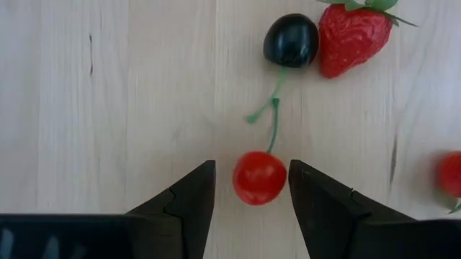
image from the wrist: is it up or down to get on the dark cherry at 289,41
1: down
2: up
2: up
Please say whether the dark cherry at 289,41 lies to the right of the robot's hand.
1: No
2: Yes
2: Yes
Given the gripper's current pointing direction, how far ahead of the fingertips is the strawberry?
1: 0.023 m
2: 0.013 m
2: 0.013 m
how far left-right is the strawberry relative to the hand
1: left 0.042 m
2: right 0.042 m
2: right 0.042 m
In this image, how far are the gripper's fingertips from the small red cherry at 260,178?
0.006 m
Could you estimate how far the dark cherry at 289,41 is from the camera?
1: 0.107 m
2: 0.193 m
1: 0.107 m
